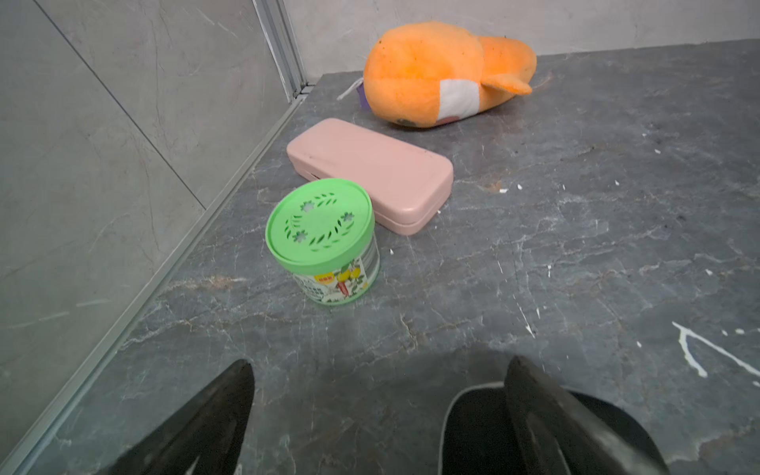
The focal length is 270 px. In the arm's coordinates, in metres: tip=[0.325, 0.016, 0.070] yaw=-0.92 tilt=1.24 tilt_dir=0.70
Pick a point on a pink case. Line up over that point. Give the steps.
Pink case: pixel (405, 175)
Going straight down, the gripper lands at: (396, 416)
Offset right in the picture ≈ 0.019 m
Offset up in the picture ≈ 0.152 m
Picture right, in the arm's axes = (cos(yaw), sin(yaw)) = (cos(-0.92), sin(-0.92)) = (0.606, -0.796)
Picture up, in the arm's axes = (-sin(yaw), cos(yaw)) = (0.796, 0.606)
Move = offset right × picture right + offset up × picture up = 0.019 × (0.606, -0.796) + 0.152 × (0.796, 0.606) = (0.133, 0.077) m
New position = tip + move = (0.325, 0.016) + (0.133, 0.077) = (0.458, 0.093) m
Length of the move = √(0.133² + 0.077²) = 0.154 m
Already lined up (within 0.02 m)? 0.154 ≥ 0.02, so no
